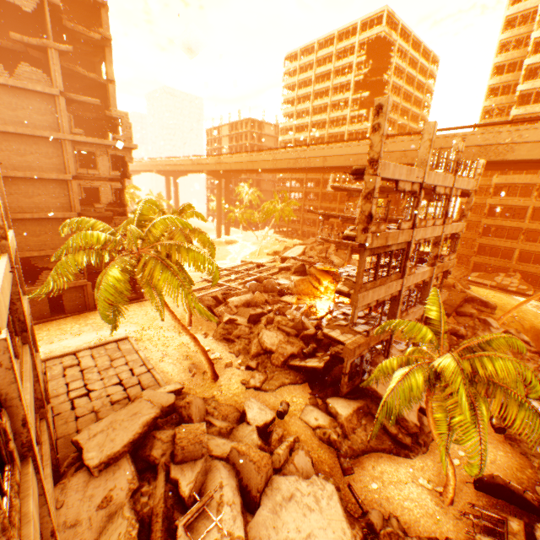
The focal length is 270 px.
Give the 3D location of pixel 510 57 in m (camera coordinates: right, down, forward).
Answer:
(36.13, -31.83, 40.50)

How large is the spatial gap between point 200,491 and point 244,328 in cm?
1293

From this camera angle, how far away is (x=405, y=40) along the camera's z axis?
2018 inches

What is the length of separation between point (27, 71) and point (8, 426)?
1047 inches

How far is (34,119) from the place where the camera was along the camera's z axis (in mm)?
20641

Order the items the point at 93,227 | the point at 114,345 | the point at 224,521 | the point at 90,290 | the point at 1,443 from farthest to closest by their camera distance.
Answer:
the point at 90,290, the point at 114,345, the point at 93,227, the point at 224,521, the point at 1,443

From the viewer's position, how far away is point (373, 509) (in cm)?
1077

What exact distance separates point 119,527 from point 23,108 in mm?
26986

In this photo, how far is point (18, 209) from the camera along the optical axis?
21297mm

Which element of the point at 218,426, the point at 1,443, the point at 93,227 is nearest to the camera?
the point at 1,443

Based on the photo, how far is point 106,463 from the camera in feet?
32.3

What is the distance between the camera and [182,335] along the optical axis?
22.5 metres

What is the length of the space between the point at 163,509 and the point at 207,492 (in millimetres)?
1397

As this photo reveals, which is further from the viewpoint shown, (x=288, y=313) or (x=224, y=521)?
(x=288, y=313)

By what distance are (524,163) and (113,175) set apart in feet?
133

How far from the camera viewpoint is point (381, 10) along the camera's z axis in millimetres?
45969

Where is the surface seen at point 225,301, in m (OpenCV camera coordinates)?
(-4.79, 3.42, 29.20)

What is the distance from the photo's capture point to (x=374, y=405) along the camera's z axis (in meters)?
14.5

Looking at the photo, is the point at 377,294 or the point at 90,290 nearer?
the point at 377,294

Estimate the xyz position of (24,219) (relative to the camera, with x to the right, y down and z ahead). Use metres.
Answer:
(-19.73, -4.03, 21.66)

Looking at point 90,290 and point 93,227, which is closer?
point 93,227

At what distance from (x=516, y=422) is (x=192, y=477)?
33.6 ft

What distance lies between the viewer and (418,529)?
413 inches
